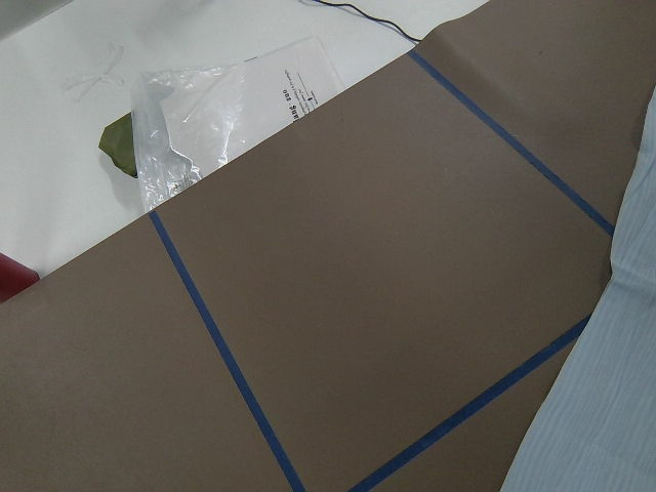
**What's the depth of point (327, 360) in this frame? Give it in cm. A rough figure will do.**
48 cm

**What is the depth value of point (42, 70)? Give it in cm. A rough figure will do.**
91 cm

**Out of point (310, 88) and point (58, 384), which is closer in?**
point (58, 384)

**Tell me how far into the scene point (373, 392) sits, measured from the camera. Give it in cm. A rough figure will do.**
46 cm

**Could you check if point (358, 264) is closer to the camera than 100 cm?**
yes

**What's the range from the camera to point (75, 85)? Give it in cm. A rough figure will do.**
88 cm

**I want to know how far point (75, 85) is from point (327, 360). Give it in cm. A rough figure will do.**
74 cm

